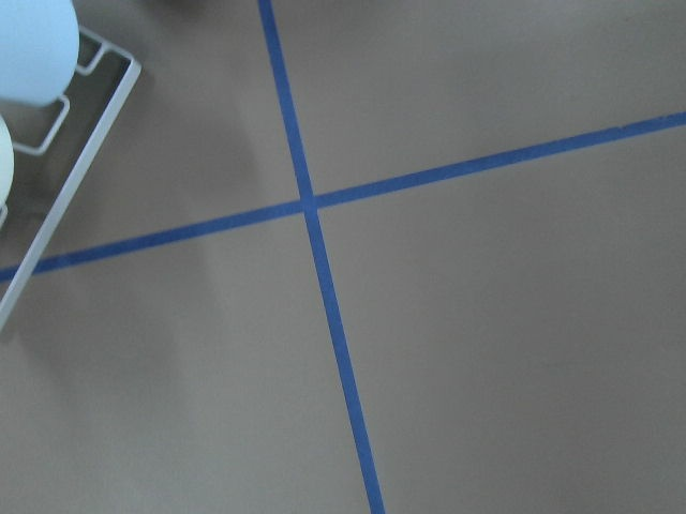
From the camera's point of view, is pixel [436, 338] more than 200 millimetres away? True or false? true
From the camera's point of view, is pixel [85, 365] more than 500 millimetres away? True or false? false
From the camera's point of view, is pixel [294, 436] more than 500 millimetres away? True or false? false
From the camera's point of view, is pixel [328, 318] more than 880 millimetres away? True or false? false
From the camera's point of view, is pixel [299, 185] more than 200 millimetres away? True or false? true
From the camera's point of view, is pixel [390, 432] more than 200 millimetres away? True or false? true
